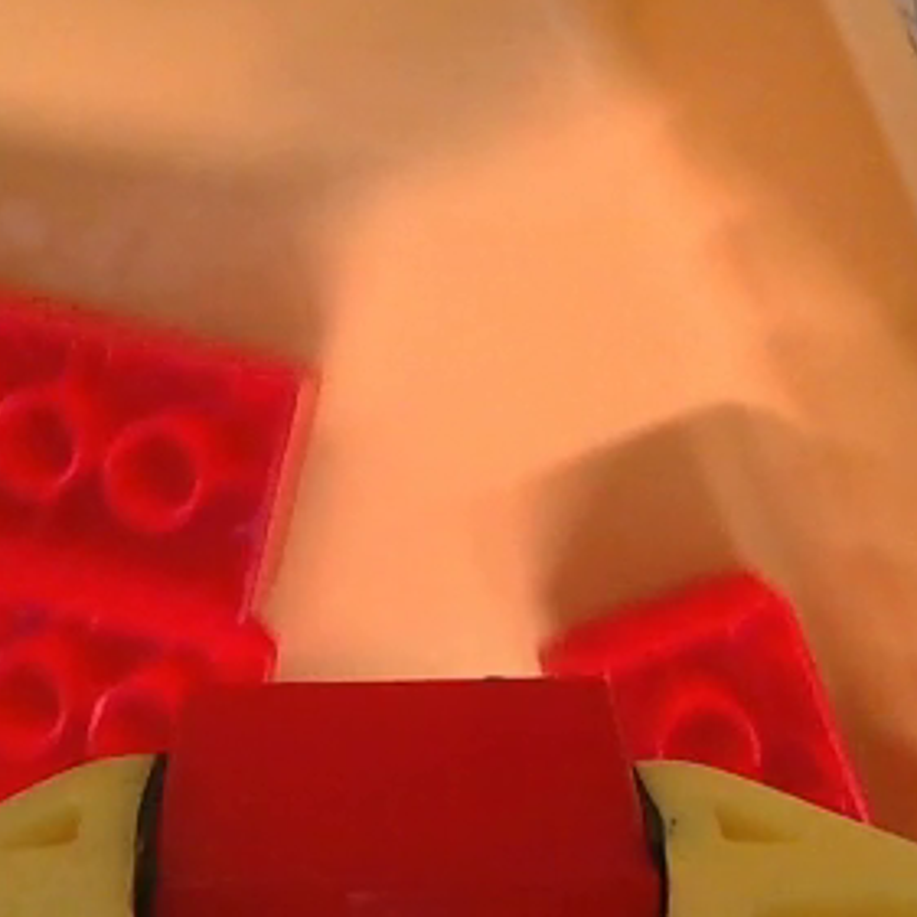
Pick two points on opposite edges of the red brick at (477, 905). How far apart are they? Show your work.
Physical span ≈ 2.9 cm
Opposite edges: (145, 905), (660, 905)
Span in pixels = 660 - 145 = 515 px
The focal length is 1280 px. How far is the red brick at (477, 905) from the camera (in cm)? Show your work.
Depth = focal length * physical span / span in pixels = 1280 * 2.9 / 515 = 7.2 cm
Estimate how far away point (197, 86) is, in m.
0.177
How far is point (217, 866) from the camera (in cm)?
7.5
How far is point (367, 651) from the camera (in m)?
0.180
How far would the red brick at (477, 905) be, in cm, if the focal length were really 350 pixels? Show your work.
Depth = focal length * physical span / span in pixels = 350 * 2.9 / 515 = 2.0 cm
